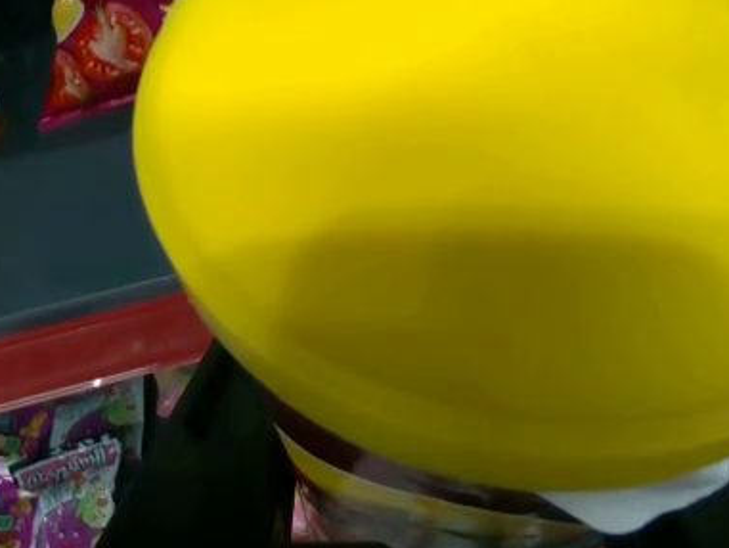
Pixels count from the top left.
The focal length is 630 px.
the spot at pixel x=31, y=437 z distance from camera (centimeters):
73.2
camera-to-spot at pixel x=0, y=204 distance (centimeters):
37.6
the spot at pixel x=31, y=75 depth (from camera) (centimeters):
45.3
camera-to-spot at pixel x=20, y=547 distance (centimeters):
64.9
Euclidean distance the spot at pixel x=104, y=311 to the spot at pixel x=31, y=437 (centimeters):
51.8
